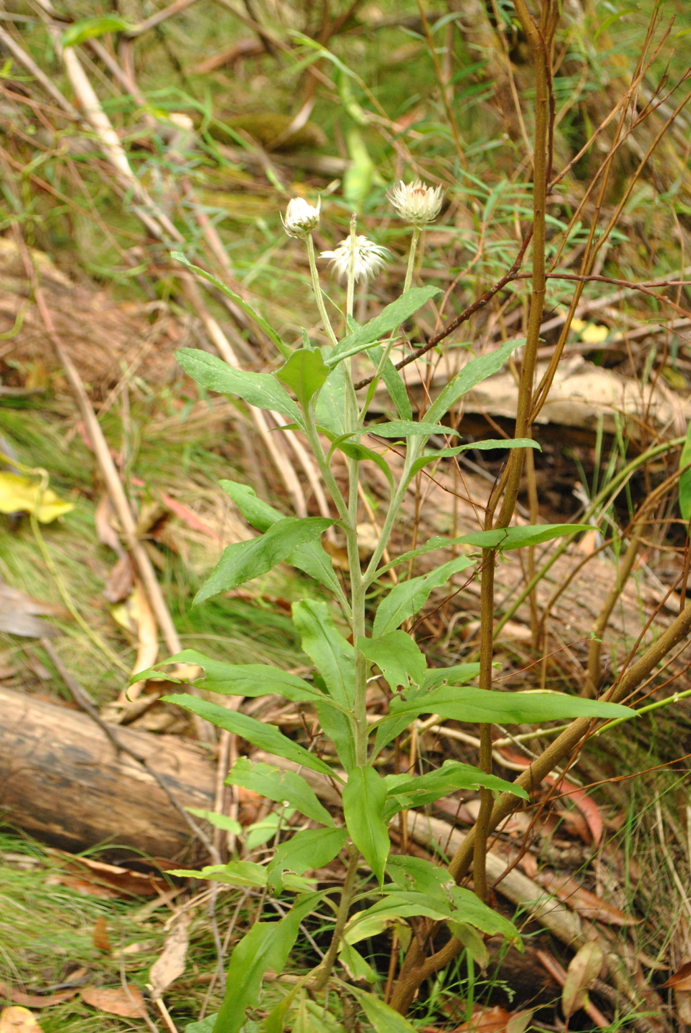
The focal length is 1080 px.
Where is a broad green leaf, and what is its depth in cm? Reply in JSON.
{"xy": [505, 705], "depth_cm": 38.5}
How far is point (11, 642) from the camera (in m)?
0.663
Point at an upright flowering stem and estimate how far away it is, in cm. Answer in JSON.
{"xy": [318, 290], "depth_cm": 38.3}
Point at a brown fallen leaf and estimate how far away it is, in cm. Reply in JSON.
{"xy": [105, 877], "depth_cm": 56.1}
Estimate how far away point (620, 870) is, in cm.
54.7
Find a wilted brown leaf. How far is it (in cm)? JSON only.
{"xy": [580, 977], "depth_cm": 48.8}
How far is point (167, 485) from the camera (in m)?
0.790
